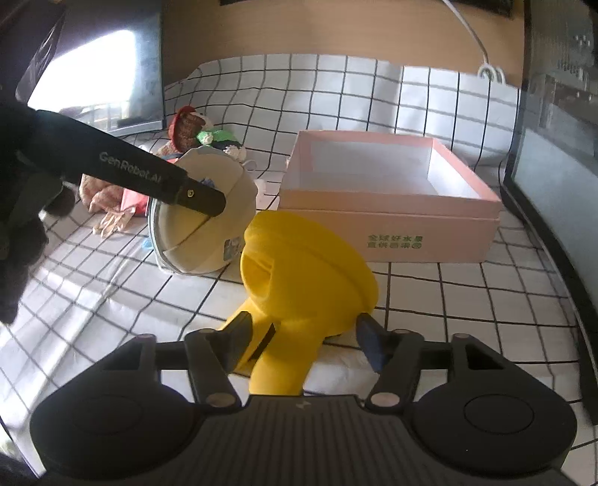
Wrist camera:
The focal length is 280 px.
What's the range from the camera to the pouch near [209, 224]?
That's 19.9 centimeters.

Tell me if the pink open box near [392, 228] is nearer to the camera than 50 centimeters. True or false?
True

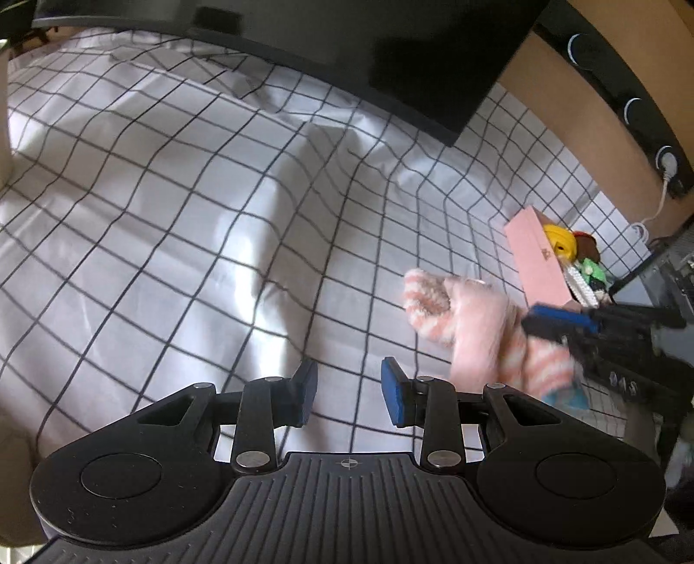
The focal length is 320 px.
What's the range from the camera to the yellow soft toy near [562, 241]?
That's 40.8 centimeters.

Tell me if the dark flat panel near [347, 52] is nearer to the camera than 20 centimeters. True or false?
False

